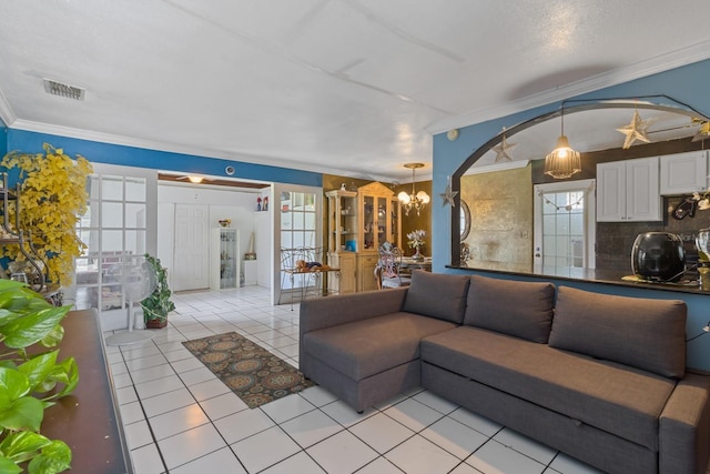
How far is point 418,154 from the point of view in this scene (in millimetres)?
5105

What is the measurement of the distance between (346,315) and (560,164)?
209 centimetres

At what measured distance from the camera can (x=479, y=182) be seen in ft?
19.7

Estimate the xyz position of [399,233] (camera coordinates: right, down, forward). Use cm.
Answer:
(92, -7, 704)

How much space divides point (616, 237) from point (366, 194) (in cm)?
379

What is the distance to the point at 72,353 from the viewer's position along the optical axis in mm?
1133

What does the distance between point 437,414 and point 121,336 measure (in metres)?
3.51

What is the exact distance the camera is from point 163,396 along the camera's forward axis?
2551 millimetres

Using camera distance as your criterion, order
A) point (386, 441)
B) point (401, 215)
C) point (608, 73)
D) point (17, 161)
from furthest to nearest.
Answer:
point (401, 215) > point (17, 161) > point (608, 73) > point (386, 441)

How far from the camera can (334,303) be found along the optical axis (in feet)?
9.48

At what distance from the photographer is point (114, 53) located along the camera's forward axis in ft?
7.39

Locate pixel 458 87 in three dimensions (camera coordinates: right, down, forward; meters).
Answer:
(0.83, -1.20, 2.77)

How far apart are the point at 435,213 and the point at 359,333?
1.77 meters

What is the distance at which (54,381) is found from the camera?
2.50 ft

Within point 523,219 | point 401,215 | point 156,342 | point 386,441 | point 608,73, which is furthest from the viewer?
point 401,215

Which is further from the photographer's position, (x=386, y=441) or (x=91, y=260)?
(x=91, y=260)

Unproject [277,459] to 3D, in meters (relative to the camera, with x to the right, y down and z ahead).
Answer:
(-0.42, 1.21, 1.88)

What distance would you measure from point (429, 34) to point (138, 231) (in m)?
4.13

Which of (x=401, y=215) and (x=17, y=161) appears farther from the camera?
(x=401, y=215)

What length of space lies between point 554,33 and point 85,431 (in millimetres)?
2663

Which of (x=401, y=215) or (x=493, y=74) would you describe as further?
(x=401, y=215)

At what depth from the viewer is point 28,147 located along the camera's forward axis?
3.65m

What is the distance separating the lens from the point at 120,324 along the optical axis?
429 centimetres
